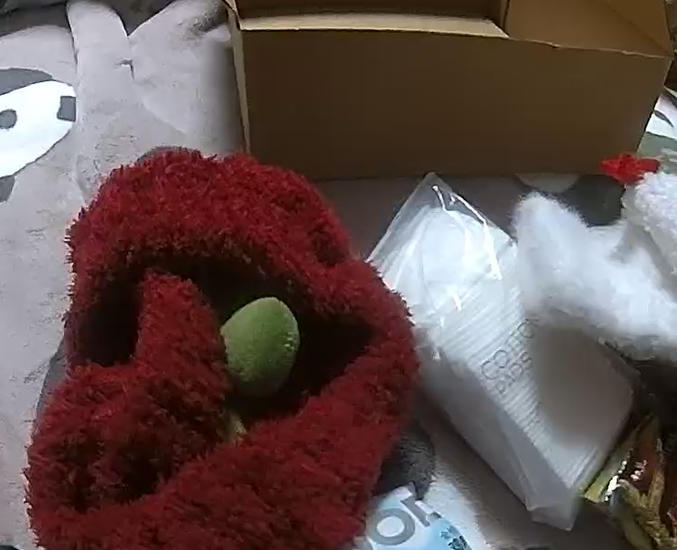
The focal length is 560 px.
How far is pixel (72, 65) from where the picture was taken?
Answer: approximately 349 millimetres
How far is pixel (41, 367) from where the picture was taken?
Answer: approximately 216 millimetres
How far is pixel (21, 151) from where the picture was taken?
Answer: approximately 295 millimetres
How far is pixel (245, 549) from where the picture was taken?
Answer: approximately 134 millimetres
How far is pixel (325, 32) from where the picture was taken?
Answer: approximately 230 millimetres
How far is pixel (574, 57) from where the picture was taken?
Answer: approximately 272 millimetres
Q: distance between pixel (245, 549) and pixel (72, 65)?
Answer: approximately 350 millimetres
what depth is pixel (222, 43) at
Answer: approximately 361 millimetres
